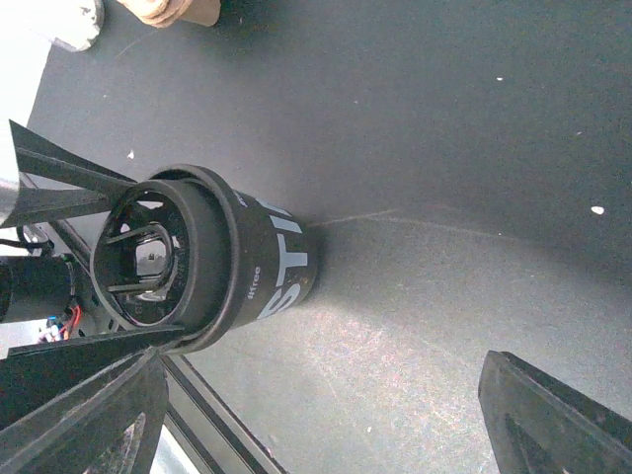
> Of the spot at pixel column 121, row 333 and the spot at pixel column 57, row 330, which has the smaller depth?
Closer: the spot at pixel column 121, row 333
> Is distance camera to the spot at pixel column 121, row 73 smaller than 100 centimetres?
Yep
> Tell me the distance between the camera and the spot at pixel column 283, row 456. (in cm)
Looks like 25.2 centimetres.
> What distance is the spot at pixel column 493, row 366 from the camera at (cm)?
About 8.7 centimetres.
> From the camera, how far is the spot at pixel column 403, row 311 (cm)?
Approximately 21.6 centimetres.
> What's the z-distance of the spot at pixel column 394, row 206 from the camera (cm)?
22.4 centimetres or so.
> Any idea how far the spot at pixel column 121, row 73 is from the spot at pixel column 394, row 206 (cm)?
Looks like 33.1 centimetres.
